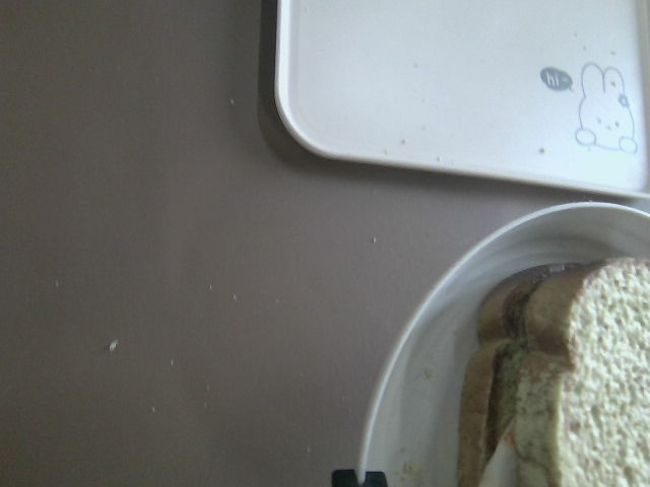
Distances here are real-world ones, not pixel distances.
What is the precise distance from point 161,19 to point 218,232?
118 mm

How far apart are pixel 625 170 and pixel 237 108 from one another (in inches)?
10.93

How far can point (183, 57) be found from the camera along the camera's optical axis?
25.3 cm

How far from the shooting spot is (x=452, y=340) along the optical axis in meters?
0.177

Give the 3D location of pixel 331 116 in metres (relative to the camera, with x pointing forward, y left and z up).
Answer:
(0.274, -0.004, 0.076)

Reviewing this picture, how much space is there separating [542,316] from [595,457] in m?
0.043

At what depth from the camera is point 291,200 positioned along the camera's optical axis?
0.264 meters

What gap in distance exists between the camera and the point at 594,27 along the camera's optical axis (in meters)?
0.353

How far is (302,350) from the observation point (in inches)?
10.06

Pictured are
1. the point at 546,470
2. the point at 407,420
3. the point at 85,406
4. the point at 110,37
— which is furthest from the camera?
the point at 110,37

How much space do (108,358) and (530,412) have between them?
0.608 feet

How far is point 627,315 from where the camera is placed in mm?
151

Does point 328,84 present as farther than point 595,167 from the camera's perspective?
No

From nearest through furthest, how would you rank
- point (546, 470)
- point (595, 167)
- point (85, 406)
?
1. point (546, 470)
2. point (85, 406)
3. point (595, 167)

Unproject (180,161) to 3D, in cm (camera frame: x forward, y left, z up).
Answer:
(24.7, 7.6, 4.4)

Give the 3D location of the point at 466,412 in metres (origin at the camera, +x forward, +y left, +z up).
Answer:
(0.170, -0.051, -0.060)

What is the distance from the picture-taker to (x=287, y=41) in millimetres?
272

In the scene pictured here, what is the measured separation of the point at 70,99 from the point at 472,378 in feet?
0.737

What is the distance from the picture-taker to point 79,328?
0.732 feet

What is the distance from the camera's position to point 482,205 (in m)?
0.304

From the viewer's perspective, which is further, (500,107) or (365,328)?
(500,107)

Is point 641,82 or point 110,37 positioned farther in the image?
point 641,82

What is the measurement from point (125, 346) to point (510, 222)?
24.1cm
